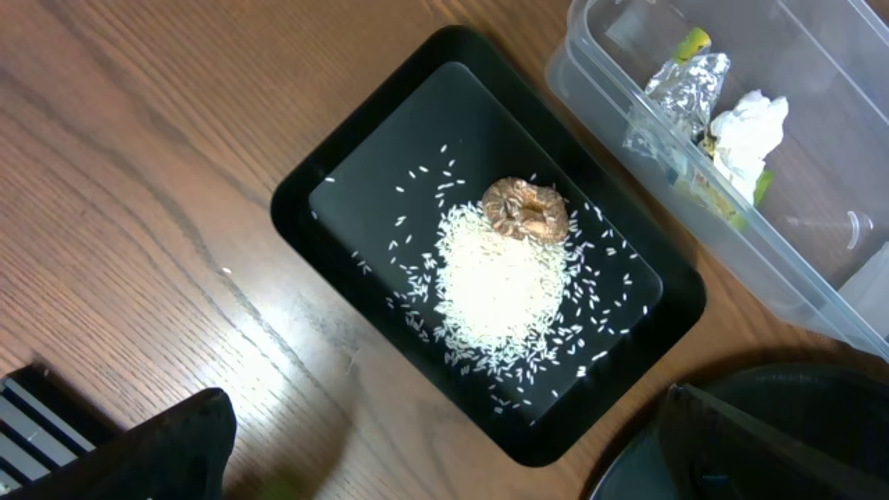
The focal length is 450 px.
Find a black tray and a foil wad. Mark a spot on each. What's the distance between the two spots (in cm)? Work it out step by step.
Black tray: at (454, 102), depth ≈ 33.1 cm
Foil wad: at (684, 89), depth ≈ 31.9 cm
Offset across the image ≈ 16.3 cm
Depth offset = 33.1 - 31.9 = 1.2 cm
Total distance = √(offset across the image² + depth offset²) = √(16.3² + 1.2²) = 16.3 cm
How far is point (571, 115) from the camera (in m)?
0.341
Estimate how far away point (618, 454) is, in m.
0.366
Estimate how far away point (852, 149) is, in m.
0.361
